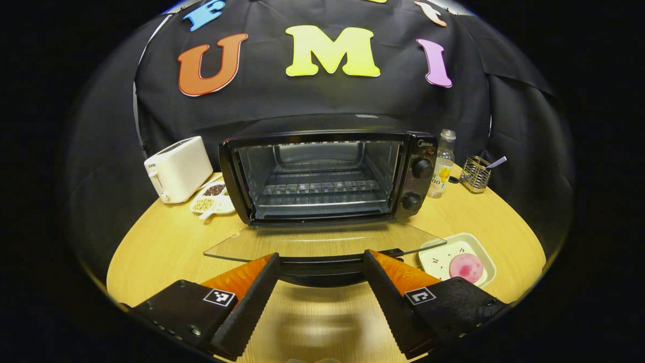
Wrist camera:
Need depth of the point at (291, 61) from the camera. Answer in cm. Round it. 45 cm
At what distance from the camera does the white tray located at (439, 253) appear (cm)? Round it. 22 cm
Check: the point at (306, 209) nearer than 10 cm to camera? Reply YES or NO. NO
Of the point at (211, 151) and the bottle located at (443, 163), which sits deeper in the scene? the point at (211, 151)
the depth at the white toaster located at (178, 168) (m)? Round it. 0.34 m
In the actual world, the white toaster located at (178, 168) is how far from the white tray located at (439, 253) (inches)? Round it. 24 in
